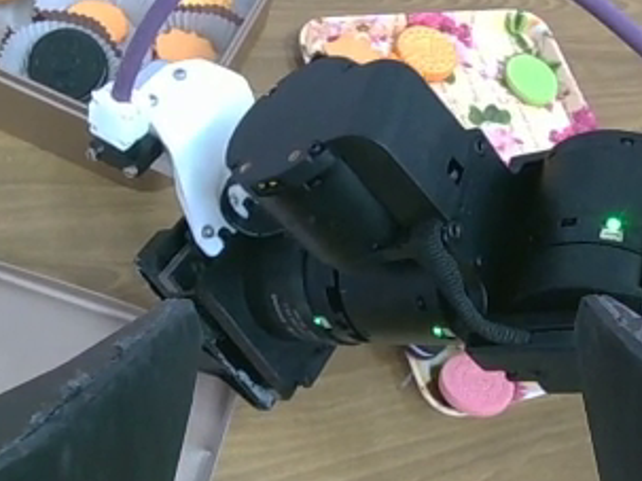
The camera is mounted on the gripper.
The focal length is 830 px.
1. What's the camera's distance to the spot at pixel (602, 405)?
It's 132 millimetres away.
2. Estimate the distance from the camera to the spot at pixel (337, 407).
Roughly 484 millimetres.
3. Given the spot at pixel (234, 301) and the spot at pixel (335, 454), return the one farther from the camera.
The spot at pixel (335, 454) is further.
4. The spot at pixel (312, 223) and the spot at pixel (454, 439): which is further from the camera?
The spot at pixel (454, 439), I'd say.
